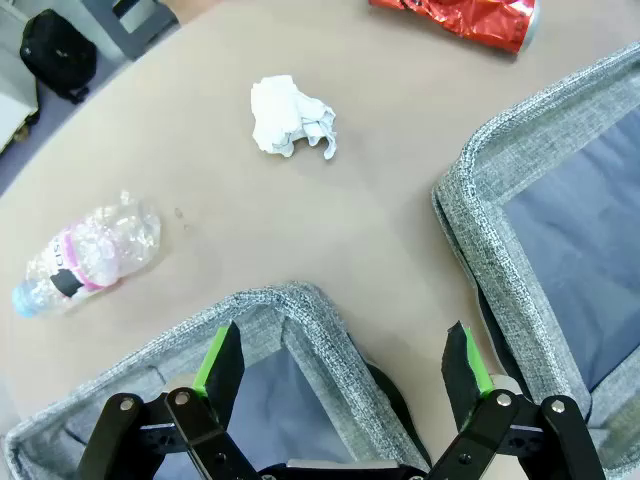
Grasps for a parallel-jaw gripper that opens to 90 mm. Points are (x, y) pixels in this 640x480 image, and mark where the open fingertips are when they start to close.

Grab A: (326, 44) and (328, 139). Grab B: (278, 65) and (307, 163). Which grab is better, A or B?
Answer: B

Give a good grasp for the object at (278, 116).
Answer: [[284, 64], [291, 168]]

